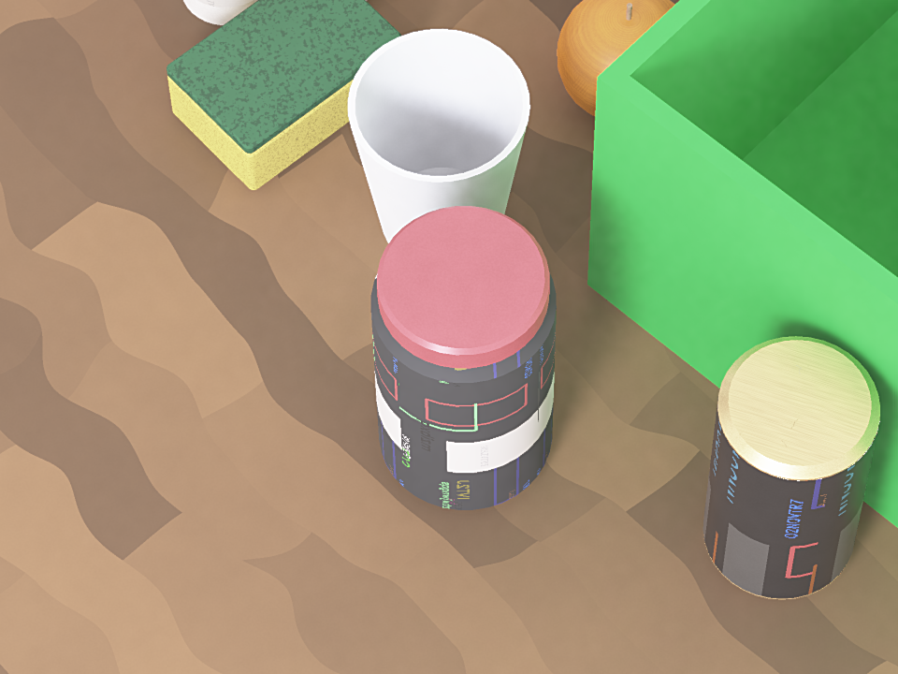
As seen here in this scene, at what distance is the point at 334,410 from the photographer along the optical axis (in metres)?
1.55

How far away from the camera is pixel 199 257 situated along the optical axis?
5.208 ft

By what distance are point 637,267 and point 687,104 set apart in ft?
0.25

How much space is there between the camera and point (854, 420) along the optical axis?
140.5 cm

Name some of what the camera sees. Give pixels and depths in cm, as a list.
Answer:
- can (789, 466): 139.5 cm
- sponge (275, 80): 158.9 cm

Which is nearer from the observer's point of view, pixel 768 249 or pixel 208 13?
pixel 768 249

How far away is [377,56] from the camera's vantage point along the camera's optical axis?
152.6cm

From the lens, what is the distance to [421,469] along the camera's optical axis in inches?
58.80

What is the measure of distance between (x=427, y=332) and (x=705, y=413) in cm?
19.1

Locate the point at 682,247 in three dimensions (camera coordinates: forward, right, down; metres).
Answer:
(1.481, 0.100, -0.038)

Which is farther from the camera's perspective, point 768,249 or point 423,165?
point 423,165

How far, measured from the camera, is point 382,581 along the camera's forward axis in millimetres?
1507

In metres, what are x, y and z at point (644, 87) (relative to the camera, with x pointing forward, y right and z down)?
(1.427, 0.081, -0.102)

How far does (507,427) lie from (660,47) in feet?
0.56

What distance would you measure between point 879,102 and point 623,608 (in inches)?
11.26

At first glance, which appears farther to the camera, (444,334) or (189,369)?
(189,369)

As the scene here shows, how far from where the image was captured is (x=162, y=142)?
63.71 inches

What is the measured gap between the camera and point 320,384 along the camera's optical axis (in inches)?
61.21
